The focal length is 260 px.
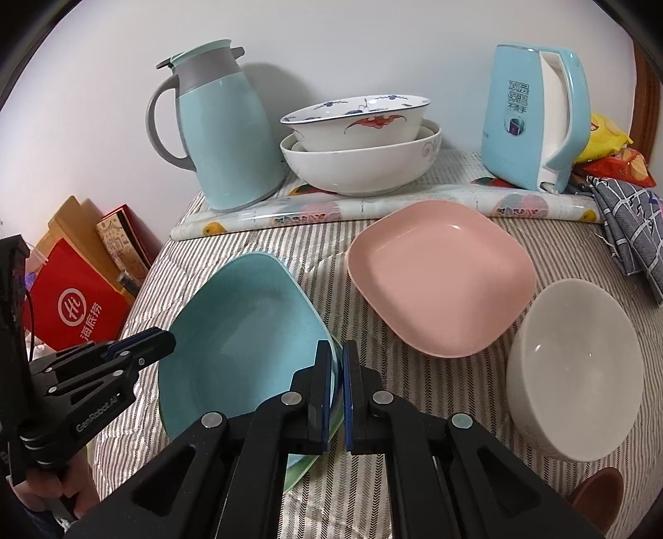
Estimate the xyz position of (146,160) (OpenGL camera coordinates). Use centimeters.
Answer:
(-40.9, 26.1, -38.6)

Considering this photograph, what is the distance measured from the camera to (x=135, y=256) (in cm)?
52.7

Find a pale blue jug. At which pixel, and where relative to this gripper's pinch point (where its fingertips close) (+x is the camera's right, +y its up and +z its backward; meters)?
(224,137), offset (-0.139, 0.214, -0.125)

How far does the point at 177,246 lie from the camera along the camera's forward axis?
0.316 m

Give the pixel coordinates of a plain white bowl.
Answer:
(576, 373)

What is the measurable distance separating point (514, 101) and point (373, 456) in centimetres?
38.5

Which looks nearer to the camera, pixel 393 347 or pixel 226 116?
pixel 393 347

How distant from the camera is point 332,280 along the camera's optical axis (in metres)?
0.231

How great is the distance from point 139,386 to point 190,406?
0.111 meters

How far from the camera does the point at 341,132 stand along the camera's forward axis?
0.695 ft

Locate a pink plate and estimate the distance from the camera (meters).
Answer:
(441, 282), 0.209 meters

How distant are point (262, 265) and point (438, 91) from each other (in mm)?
371

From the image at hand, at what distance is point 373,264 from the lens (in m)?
0.229

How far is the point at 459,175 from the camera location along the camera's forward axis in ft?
0.996

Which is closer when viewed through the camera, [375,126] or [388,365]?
[388,365]

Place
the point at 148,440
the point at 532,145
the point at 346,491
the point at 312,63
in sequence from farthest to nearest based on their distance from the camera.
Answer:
the point at 312,63 → the point at 532,145 → the point at 148,440 → the point at 346,491

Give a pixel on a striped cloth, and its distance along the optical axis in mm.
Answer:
(435,394), 156 mm

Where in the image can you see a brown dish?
(601,494)

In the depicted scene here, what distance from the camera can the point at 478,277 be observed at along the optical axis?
0.204 m

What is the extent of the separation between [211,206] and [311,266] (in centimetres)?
20.8

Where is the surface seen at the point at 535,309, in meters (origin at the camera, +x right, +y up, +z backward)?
(0.120, -0.017, -0.119)

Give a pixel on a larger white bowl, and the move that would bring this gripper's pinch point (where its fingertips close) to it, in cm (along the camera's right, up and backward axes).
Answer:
[361, 170], offset (2.2, 14.2, -9.6)

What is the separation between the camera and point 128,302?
0.503 meters
